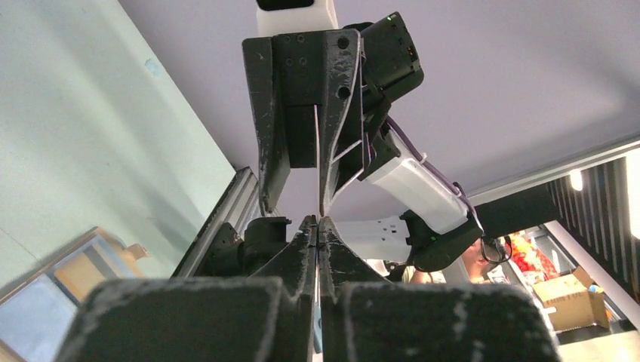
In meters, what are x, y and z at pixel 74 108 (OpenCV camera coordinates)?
(-0.328, -0.096, 0.425)

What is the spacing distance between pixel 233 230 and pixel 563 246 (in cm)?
474.9

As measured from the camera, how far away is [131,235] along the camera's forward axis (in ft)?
1.423

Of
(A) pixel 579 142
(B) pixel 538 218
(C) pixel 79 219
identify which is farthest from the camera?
(B) pixel 538 218

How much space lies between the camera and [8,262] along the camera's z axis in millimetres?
303

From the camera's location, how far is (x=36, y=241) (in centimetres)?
32.9

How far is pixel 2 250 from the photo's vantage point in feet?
0.992

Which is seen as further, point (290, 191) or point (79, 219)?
point (290, 191)

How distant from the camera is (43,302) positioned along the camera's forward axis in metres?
0.315

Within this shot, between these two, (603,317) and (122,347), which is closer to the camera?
(122,347)

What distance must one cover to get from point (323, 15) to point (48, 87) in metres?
0.386

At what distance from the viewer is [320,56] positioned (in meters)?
0.227

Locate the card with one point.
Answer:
(316, 162)

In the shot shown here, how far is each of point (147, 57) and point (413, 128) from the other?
54.9 centimetres

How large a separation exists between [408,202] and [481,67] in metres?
0.376

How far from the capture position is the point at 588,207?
370.4 centimetres

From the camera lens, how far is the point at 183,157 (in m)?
0.595

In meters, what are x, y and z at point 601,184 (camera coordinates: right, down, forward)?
(2.924, 0.031, 3.371)
